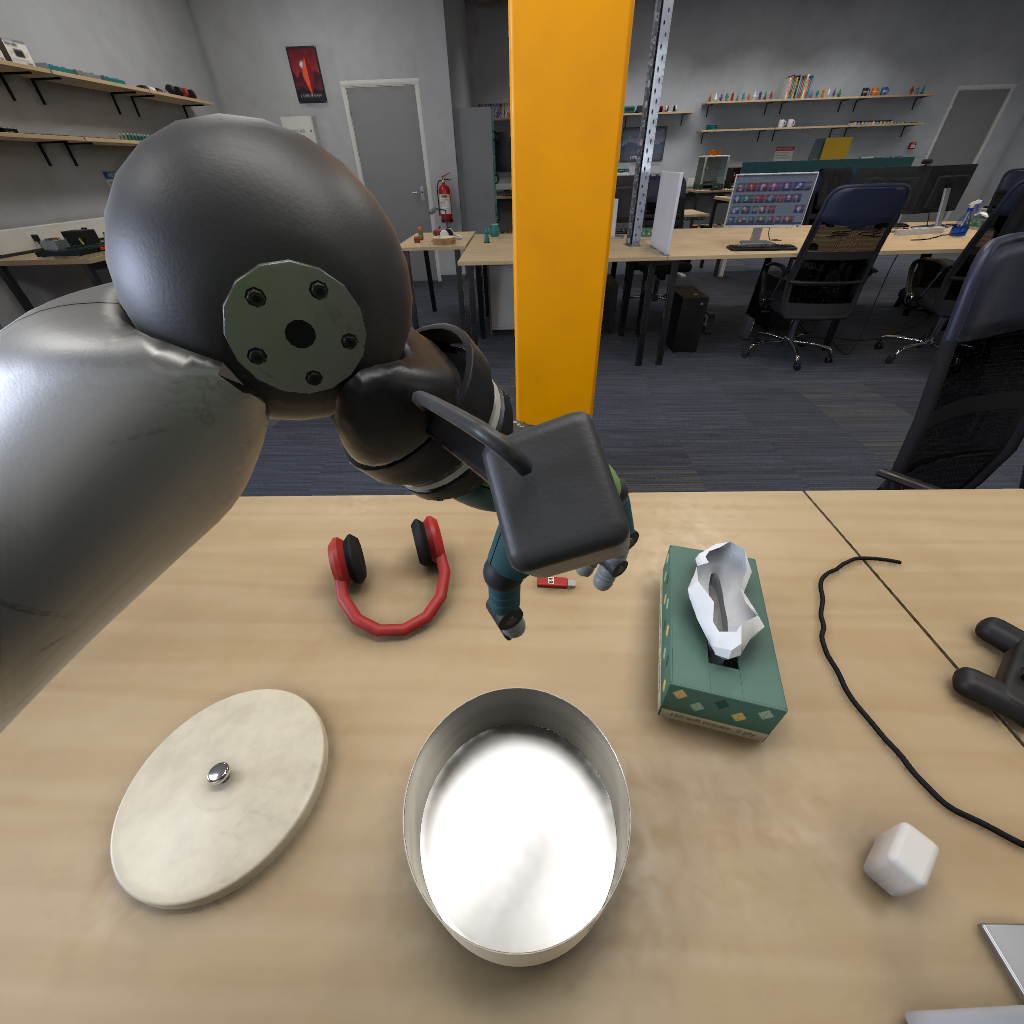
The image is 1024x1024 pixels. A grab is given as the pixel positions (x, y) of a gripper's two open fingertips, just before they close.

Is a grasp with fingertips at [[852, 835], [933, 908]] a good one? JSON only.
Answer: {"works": true}

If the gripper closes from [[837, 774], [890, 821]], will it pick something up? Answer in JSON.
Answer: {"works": false, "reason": "finger_hits_object"}

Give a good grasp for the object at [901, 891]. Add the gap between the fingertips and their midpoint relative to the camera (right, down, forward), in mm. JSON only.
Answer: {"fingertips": [[863, 834], [928, 887]], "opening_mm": 49, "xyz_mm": [343, 312, 381]}

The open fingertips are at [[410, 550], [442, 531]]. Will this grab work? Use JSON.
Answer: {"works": true}

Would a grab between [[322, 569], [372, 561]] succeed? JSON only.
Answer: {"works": true}

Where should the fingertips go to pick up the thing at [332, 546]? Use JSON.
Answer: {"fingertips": [[320, 574], [373, 558]]}

